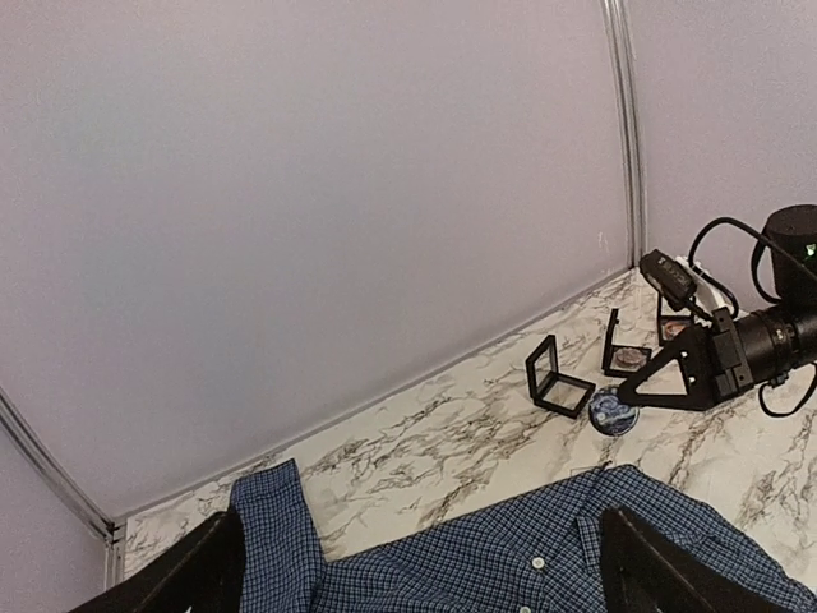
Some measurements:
[request] Find the distance between the garment seen at <524, 554> and the camera.
A. 82.0 centimetres
B. 38.9 centimetres
C. 173.2 centimetres
D. 365.8 centimetres
[reply] B. 38.9 centimetres
[request] My camera shows the garment seen at <524, 554>; should I move up or down in this frame to point straight at it?
A. up
B. down
[reply] B. down
[request] Is it a move to the right to line the TCP up with the garment seen at <524, 554>?
A. Yes
B. No
[reply] A. Yes
